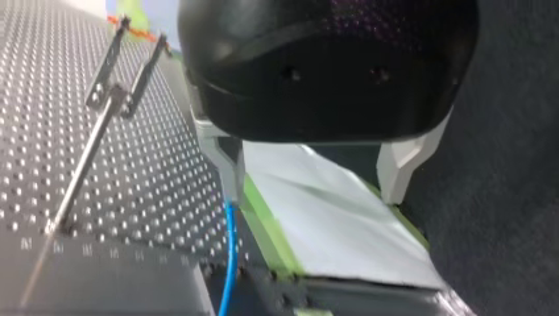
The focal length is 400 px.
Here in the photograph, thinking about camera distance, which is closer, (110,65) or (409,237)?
(110,65)

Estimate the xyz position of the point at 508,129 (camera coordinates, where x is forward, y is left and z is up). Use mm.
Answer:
(607, -338, 62)

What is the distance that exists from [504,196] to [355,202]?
0.802 feet

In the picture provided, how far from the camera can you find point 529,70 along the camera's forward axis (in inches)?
22.19

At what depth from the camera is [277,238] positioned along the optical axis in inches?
18.34

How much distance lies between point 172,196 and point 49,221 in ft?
0.43

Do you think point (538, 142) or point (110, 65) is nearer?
point (110, 65)

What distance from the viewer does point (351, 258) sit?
532 mm

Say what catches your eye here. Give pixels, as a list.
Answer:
- blue cable (231, 257)

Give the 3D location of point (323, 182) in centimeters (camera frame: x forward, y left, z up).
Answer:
(74.8, -7.4, -2.2)

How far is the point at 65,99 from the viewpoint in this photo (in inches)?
18.50

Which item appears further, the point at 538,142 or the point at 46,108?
the point at 538,142

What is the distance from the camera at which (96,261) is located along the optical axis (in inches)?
11.69

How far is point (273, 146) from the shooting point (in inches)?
30.31

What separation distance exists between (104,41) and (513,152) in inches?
27.66

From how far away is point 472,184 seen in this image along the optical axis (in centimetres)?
67.8

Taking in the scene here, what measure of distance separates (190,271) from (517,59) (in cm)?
53.5

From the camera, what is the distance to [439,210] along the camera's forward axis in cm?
77.7
